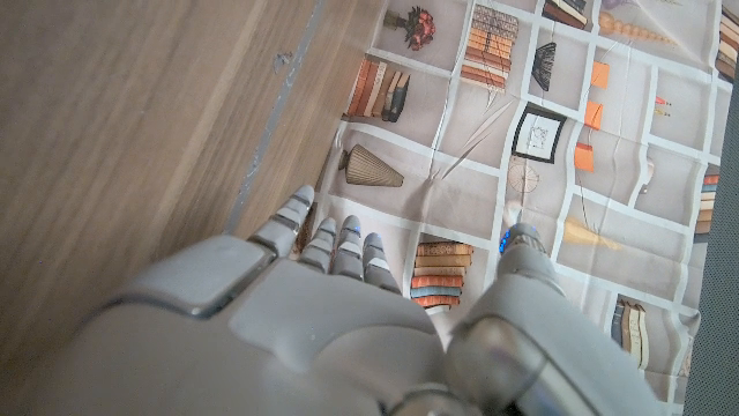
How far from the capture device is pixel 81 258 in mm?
113

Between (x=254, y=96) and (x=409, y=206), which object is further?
(x=409, y=206)

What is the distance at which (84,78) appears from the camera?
0.093m

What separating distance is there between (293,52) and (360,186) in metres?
0.290

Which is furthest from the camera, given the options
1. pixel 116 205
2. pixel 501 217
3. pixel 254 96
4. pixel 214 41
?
pixel 501 217

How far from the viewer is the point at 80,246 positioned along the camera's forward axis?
0.365 ft

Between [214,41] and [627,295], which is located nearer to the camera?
[214,41]

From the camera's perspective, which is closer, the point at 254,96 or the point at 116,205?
the point at 116,205

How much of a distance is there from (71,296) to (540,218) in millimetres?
632

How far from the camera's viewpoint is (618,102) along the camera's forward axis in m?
0.588

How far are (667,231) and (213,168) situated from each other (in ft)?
2.817

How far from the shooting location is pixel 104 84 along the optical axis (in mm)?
100

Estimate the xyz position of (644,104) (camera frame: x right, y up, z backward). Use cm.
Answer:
(62.5, 23.9, -59.2)

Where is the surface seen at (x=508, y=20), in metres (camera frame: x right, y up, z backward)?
(0.307, 0.415, -0.586)

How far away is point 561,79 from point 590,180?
223 millimetres

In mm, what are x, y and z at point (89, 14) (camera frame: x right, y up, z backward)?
(-98, 64, -89)

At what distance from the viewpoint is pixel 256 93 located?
20.3 centimetres

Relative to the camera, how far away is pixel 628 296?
554 mm

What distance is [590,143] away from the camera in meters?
0.575

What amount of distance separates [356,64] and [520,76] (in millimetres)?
369

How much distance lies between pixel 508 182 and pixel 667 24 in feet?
1.804

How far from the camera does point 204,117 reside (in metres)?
0.158

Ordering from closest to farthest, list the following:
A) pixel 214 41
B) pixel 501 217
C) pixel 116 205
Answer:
pixel 116 205
pixel 214 41
pixel 501 217
